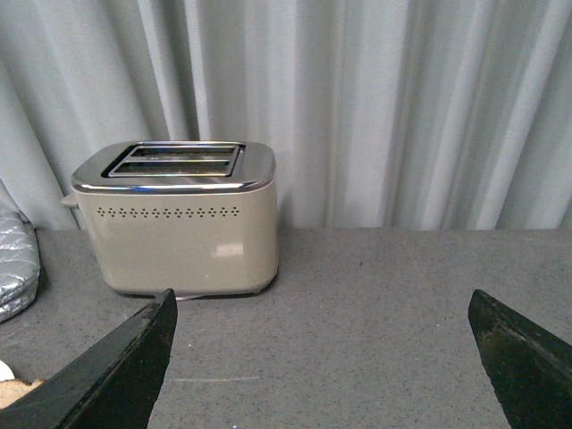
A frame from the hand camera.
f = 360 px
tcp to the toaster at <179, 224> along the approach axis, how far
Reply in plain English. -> The forward offset of the toaster at <179, 224> from the gripper's fingertips along the gripper's pointing direction is 29.4 centimeters.
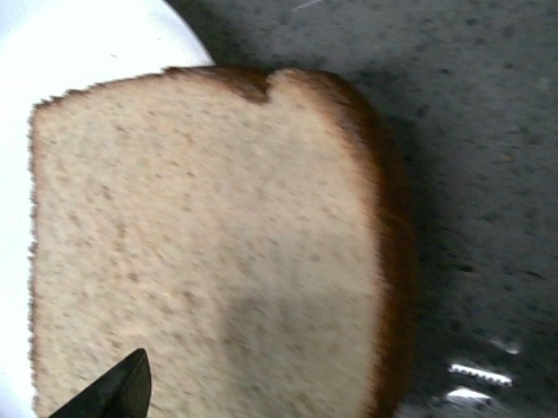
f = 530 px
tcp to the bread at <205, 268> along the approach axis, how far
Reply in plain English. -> The forward offset of the bread at <205, 268> from the gripper's fingertips along the gripper's pointing direction is 3.2 centimeters.
